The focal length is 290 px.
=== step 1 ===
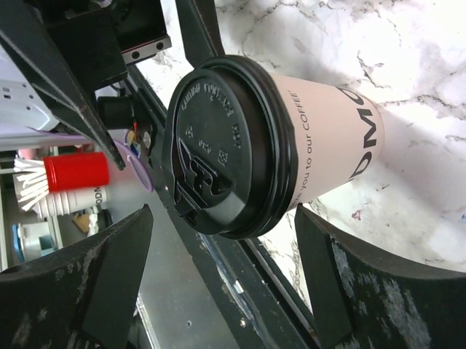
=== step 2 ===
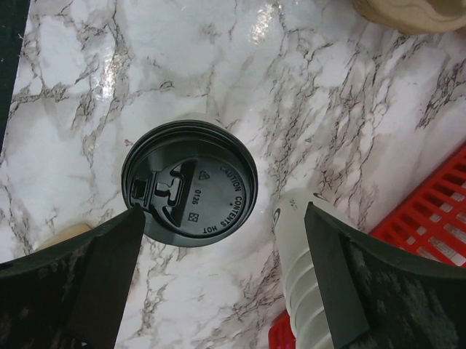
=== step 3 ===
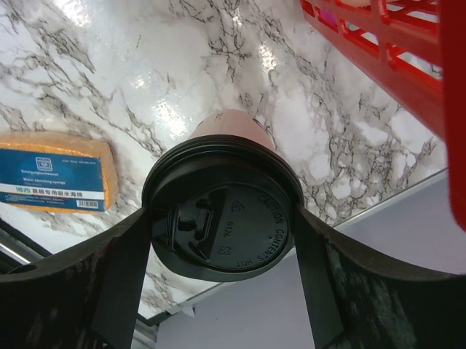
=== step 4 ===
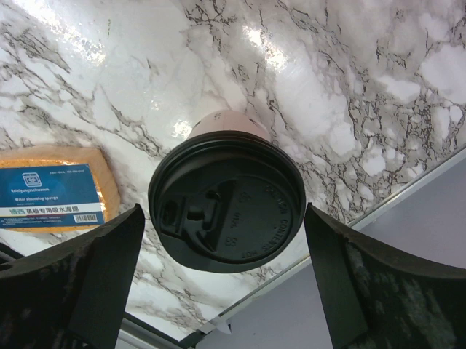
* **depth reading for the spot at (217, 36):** 221 mm
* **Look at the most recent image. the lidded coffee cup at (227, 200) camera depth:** 147 mm
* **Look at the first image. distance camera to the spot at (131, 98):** 541 mm
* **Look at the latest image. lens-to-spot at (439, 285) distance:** 51 mm
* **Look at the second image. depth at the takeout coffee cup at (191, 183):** 180 mm
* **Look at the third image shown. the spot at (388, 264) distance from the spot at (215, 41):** 227 mm
